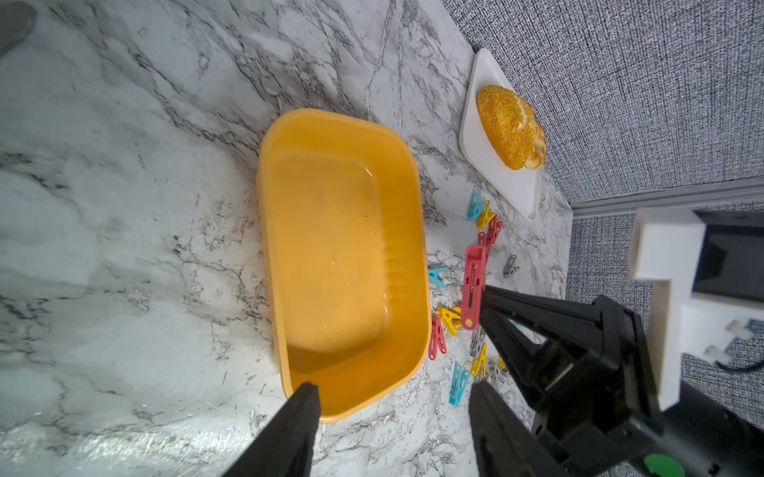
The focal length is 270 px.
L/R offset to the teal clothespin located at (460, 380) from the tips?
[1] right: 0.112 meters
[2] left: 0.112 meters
1
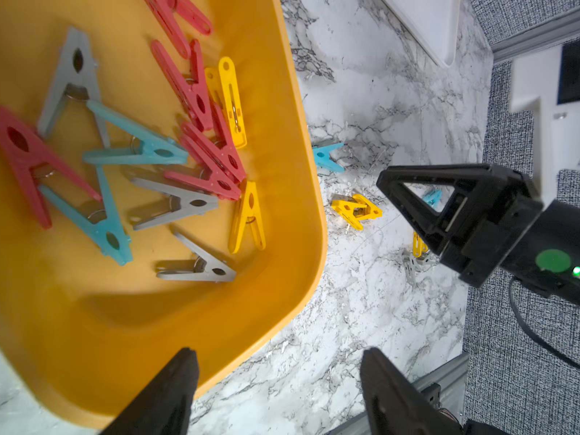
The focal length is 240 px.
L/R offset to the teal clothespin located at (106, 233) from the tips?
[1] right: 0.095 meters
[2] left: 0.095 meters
2
